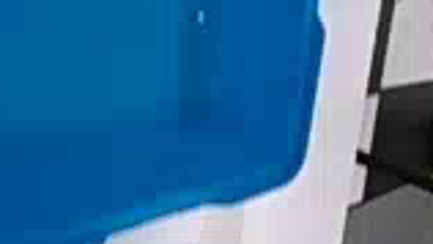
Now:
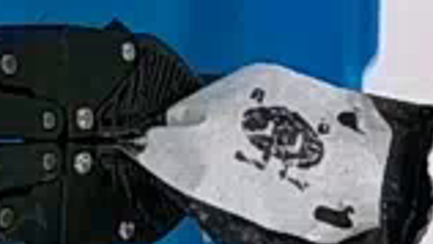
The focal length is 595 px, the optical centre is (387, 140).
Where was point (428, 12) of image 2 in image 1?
out of view
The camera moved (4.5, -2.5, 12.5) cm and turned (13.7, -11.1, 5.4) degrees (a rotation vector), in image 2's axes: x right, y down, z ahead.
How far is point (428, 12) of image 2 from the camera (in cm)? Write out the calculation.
In image 1: out of view, so can't triangulate
Estimated depth ≈ 42.7 cm
